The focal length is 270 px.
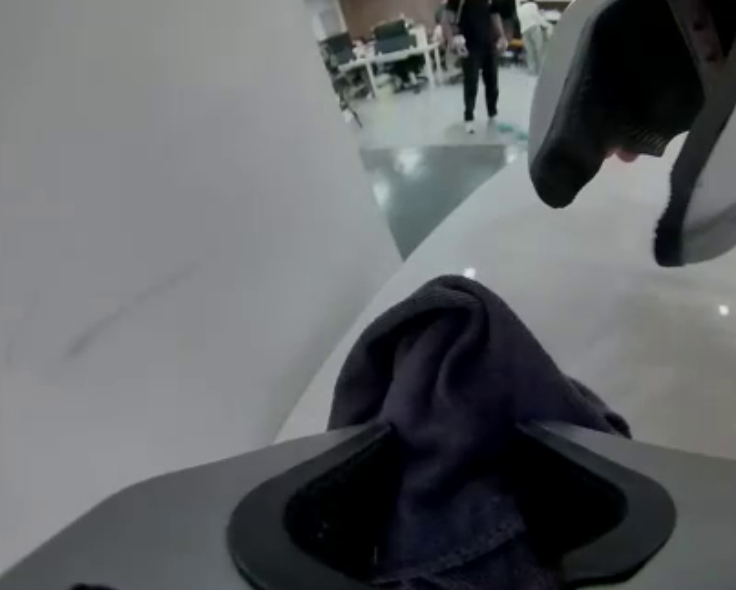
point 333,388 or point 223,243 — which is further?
point 333,388

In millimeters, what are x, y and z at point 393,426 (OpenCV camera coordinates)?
(7, 47, 93)

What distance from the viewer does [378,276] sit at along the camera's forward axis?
21.8cm

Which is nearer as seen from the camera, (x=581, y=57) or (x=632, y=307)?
(x=581, y=57)

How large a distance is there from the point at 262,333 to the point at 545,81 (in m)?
0.17

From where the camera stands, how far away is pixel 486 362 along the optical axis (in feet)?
0.28

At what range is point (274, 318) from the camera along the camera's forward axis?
148mm

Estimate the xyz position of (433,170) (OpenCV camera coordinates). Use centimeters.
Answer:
(46.5, -95.2, 195.3)

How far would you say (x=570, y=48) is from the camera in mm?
59

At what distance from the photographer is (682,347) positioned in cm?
8.6

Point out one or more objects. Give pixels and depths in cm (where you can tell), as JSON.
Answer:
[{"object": "person", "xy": [483, 42]}, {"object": "dark cloth", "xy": [450, 362], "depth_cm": 9.0}]

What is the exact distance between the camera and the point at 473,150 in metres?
1.97

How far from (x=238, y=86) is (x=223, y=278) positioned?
8.3 cm

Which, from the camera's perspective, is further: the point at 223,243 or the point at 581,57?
the point at 223,243

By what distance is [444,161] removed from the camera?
1.99m

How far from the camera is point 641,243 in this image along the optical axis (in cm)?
12.9

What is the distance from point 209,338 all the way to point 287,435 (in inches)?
2.59

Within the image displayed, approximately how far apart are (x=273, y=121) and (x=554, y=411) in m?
0.17
